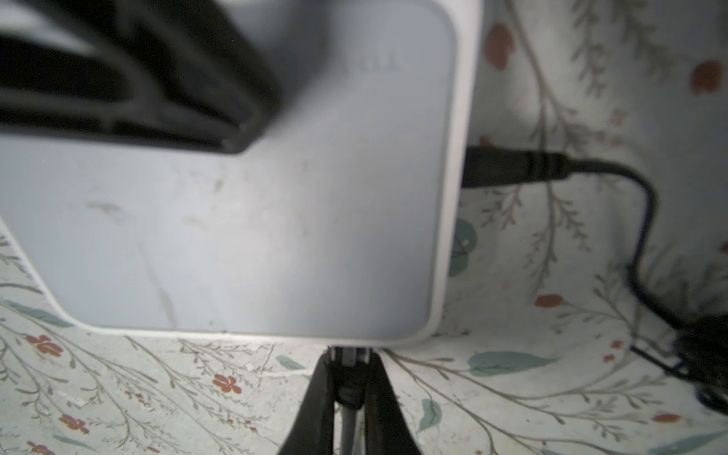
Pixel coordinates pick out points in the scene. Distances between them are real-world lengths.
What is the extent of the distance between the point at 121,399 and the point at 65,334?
4.8 cm

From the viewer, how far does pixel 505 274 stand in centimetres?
8.0

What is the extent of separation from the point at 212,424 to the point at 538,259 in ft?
0.576

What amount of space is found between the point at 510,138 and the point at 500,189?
0.013 m

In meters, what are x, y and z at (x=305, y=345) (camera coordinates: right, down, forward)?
(-0.018, 0.048, 0.105)

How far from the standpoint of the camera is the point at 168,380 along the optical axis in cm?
12.5

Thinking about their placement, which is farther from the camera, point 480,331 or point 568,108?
point 480,331

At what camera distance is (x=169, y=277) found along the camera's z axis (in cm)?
6.3

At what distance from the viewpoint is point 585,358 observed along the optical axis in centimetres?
9.3

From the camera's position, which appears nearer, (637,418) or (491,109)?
(491,109)

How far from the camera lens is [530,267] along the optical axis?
78 millimetres

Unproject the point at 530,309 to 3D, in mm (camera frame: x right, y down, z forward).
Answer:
(61, 28, 86)

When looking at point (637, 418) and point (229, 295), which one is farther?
point (637, 418)

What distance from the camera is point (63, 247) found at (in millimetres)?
63

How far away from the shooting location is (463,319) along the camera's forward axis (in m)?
0.090

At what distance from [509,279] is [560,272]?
1.5 centimetres

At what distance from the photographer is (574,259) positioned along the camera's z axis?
7.6 centimetres

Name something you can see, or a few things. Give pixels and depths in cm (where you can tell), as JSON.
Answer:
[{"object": "power lead", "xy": [512, 168]}, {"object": "plug", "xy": [348, 388], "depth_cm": 7.7}]
